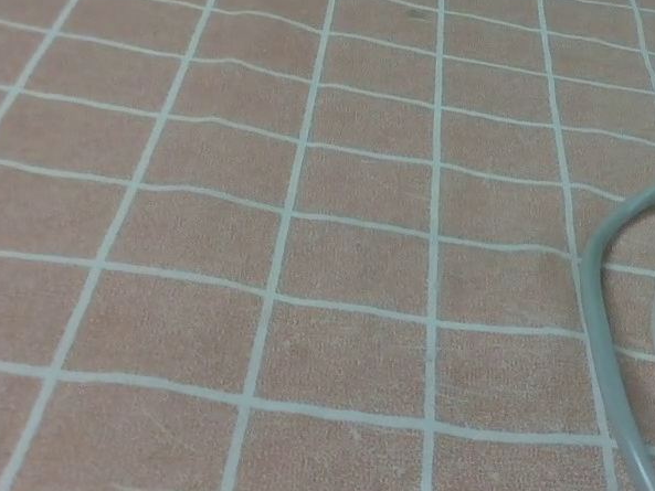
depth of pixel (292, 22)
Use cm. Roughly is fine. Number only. 42
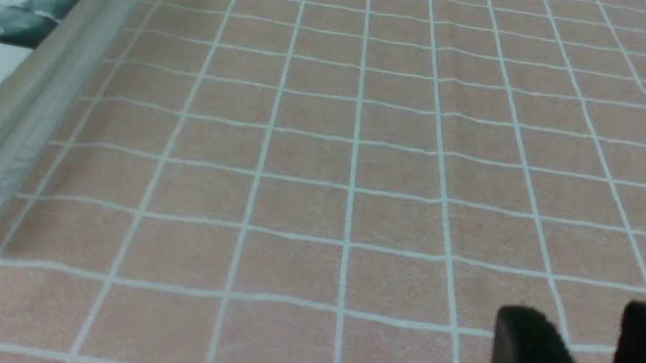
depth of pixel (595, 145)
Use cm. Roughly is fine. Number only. 37
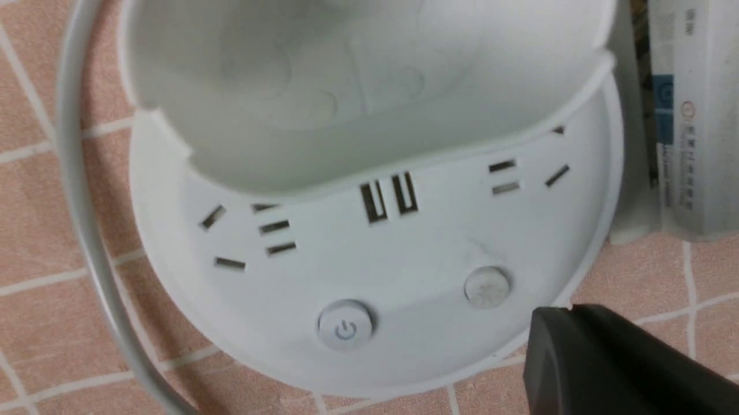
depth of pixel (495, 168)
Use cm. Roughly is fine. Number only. 14
